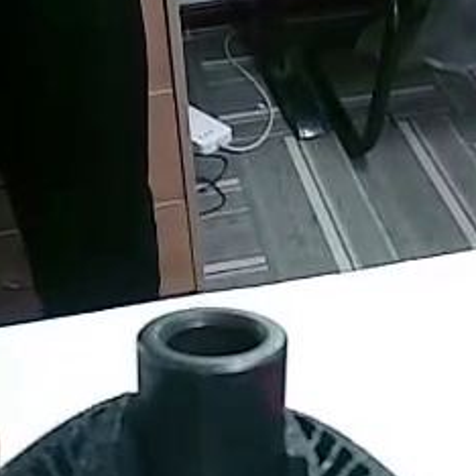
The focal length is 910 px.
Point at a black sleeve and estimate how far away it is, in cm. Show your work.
Location: (212, 395)
Endpoints: (141, 460), (285, 460)
Size in pixels = 285 − 141 = 144 px
Actual size ≈ 2.1 cm
Distance from the camera = focal length × actual size / size in pixels = 910 × 2.1 / 144 = 13.3 cm
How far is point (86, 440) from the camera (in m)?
0.127
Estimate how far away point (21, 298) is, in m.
1.297
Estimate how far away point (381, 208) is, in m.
1.539
